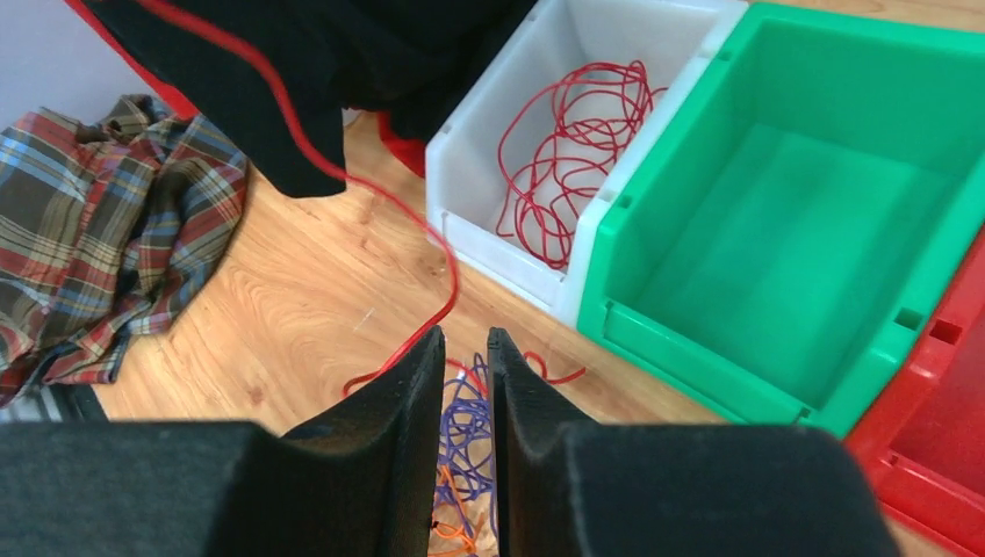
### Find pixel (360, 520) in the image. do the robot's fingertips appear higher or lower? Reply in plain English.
The robot's fingertips are higher in the image.

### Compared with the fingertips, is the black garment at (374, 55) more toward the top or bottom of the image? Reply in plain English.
The black garment at (374, 55) is closer to the top edge than the fingertips.

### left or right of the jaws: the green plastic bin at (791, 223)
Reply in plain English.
Relative to the end effector, the green plastic bin at (791, 223) falls on the right.

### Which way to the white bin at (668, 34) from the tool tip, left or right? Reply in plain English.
The lateral correction needed for the white bin at (668, 34) is to the right.

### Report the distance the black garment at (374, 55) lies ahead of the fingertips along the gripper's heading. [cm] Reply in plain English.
Moving straight along its axis, the tool tip reaches the level of the black garment at (374, 55) after 18.7 cm.

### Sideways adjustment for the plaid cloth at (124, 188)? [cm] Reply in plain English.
The off-center distance of the plaid cloth from the gripper centerline is 29.8 cm left.

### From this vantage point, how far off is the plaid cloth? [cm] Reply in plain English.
In this image, the depth of the plaid cloth is roughly 41.3 cm.

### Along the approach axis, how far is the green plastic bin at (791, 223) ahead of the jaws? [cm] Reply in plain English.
In the gripper's forward direction, the gap from the tips to the green plastic bin at (791, 223) measures 11.6 cm.

